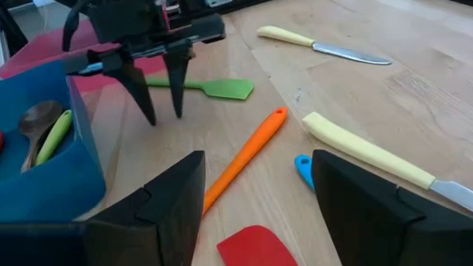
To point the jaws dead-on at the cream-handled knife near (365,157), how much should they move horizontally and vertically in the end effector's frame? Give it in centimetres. Right by 9.6 cm, down by 5.8 cm.
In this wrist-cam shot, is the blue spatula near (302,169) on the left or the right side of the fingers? Right.
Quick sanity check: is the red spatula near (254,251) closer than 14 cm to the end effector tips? Yes.
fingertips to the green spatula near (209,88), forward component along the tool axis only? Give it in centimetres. Roughly 26.7 cm.
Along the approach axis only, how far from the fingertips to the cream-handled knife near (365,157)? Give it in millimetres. Roughly 107 mm.
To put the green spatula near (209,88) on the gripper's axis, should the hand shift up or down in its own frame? Down.
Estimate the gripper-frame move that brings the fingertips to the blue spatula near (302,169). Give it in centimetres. Right by 4.7 cm, down by 6.9 cm, forward by 10.6 cm.
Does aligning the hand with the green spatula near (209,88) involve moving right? No.
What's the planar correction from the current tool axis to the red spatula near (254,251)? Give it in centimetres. Right by 0.6 cm, down by 9.7 cm.
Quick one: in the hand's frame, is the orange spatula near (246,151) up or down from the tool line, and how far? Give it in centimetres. Down by 7.0 cm.
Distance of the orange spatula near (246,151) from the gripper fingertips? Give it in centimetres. Roughly 15.5 cm.
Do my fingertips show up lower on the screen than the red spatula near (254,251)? No.
